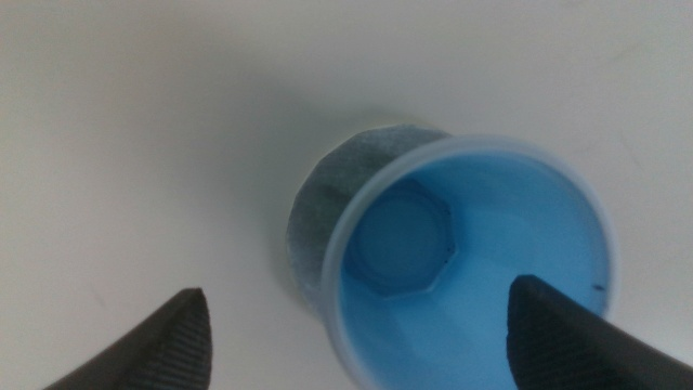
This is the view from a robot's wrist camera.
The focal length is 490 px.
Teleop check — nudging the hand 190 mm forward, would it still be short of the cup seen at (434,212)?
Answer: nope
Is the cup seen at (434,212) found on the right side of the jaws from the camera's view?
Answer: yep
